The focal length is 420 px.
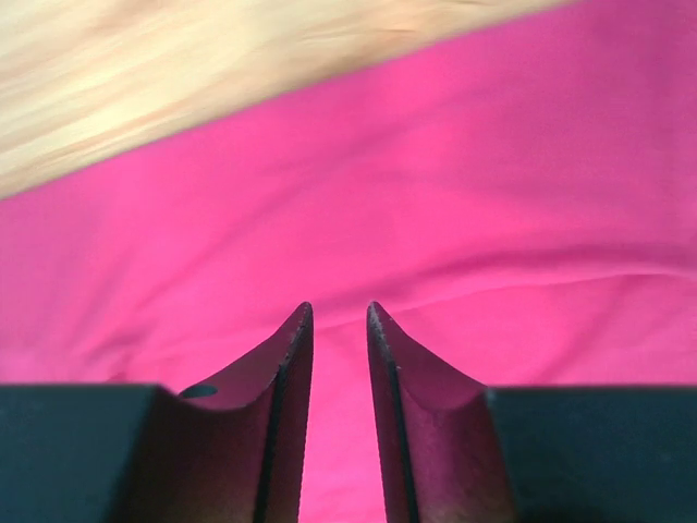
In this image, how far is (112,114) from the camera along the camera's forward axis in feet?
0.836

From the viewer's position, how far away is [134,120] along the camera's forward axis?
253 mm

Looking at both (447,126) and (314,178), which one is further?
(314,178)

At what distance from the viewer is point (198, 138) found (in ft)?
0.815

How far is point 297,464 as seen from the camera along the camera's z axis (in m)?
0.103

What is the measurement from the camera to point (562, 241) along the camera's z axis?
225mm

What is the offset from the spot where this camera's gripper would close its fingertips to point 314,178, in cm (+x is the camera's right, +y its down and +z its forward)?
(-1.6, -6.7, 9.3)

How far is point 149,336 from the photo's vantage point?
0.964 ft

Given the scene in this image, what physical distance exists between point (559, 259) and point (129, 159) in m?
0.261

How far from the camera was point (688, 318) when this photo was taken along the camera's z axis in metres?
0.224

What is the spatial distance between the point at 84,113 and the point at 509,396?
0.301 metres

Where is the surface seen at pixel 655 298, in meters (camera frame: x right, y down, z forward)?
(0.168, 0.021, 0.224)

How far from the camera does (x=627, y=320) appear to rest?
23.0 centimetres

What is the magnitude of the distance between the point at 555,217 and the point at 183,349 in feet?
0.816

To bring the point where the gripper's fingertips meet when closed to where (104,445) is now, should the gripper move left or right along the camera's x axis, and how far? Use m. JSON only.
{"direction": "left", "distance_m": 0.017}

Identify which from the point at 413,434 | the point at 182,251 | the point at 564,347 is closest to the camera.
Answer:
the point at 413,434

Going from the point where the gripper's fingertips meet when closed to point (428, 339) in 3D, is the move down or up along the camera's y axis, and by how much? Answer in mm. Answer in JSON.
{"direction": "down", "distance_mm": 28}

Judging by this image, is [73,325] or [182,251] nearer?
[182,251]

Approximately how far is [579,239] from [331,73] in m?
0.159

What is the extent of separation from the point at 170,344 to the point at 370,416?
14.6 centimetres

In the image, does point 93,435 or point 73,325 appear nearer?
point 93,435

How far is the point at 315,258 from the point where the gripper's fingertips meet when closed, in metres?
0.109

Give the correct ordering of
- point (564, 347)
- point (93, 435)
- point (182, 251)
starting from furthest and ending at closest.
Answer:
1. point (182, 251)
2. point (564, 347)
3. point (93, 435)

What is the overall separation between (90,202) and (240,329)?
5.07 inches

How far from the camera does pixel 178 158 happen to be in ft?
0.834

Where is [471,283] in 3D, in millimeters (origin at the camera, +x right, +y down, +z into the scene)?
(73, 14, 241)

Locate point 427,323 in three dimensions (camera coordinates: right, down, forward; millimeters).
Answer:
(50, 38, 253)
